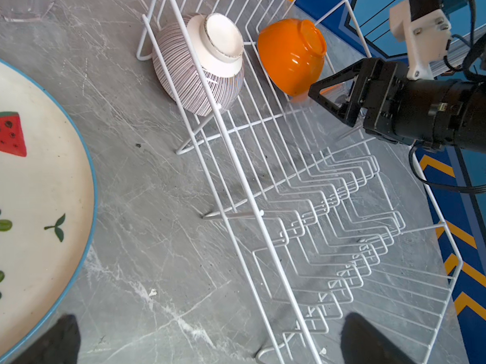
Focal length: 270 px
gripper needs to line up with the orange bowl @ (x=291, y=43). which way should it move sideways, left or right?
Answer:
right
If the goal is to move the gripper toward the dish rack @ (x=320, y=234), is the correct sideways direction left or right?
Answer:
right
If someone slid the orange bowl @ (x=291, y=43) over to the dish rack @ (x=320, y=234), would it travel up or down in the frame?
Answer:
down
